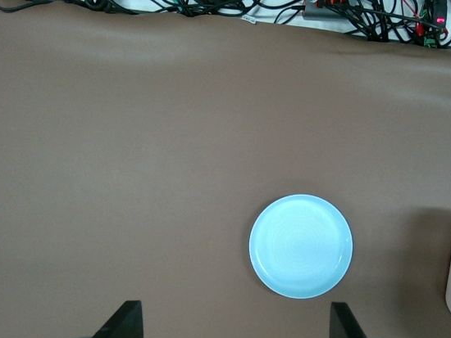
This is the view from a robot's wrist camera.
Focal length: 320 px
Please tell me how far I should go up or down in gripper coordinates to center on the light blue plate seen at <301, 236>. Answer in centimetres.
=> In the tool frame, the vertical correction needed to align with the light blue plate seen at <301, 236> is 4.2 centimeters down.
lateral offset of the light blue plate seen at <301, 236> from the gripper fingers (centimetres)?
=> The left/right gap between the gripper fingers and the light blue plate seen at <301, 236> measures 9.2 centimeters right.
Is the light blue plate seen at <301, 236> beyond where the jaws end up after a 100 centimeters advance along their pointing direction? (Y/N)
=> N
